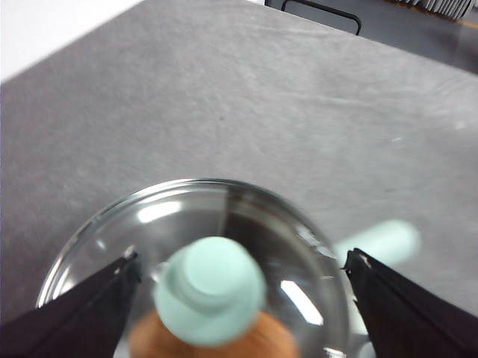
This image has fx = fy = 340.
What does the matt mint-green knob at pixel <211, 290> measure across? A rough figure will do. Probably around 5 cm.
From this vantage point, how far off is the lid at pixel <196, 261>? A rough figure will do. Close to 14 cm.
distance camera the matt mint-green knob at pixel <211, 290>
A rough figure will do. Around 14 cm.
